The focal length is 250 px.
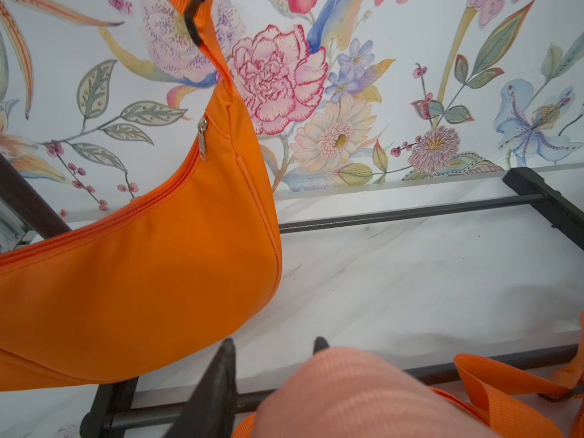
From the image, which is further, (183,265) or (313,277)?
(313,277)

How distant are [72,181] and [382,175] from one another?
0.523 metres

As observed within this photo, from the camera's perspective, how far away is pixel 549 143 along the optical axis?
1.596 feet

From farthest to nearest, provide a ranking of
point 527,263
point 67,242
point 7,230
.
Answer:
point 7,230, point 527,263, point 67,242

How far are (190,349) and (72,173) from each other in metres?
0.333

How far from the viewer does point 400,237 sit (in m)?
0.352

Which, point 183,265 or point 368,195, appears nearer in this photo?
point 183,265

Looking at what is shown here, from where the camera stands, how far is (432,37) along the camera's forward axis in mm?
331

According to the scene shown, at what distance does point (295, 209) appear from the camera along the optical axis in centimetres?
38.7

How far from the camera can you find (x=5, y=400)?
216 millimetres

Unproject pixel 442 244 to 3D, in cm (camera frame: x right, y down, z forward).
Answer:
(20.1, 3.2, 34.7)

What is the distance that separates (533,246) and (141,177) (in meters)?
0.573

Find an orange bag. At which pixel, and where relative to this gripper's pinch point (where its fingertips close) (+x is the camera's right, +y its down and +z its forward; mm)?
(117, 285), offset (-133, 1, 92)

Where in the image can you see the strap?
[492, 381]

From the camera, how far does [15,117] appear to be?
0.966ft

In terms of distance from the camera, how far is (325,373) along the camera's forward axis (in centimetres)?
7.8

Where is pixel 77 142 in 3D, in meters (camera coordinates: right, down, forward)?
(-0.311, -0.103, 0.332)

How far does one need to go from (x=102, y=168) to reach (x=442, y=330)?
0.499m

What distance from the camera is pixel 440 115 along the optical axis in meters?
0.407
